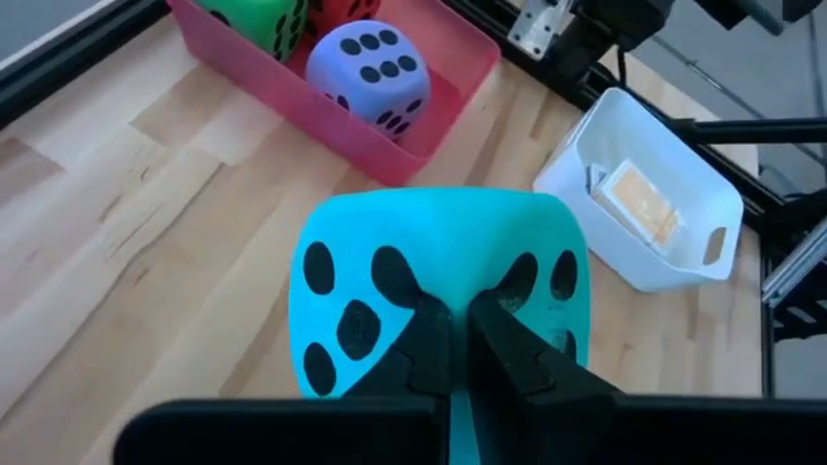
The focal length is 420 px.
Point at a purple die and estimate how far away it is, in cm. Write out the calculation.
Pixel: (366, 63)
Edges: (325, 36), (425, 106)
Size in pixels = √((425 - 325)² + (106 - 36)²) = 122 px
Actual size ≈ 9.7 cm
Depth = focal length × actual size / size in pixels = 420 × 9.7 / 122 = 33.4 cm
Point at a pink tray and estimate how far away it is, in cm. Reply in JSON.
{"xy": [458, 49], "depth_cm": 45.0}
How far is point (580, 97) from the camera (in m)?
0.526
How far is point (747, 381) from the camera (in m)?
0.458
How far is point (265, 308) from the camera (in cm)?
31.2
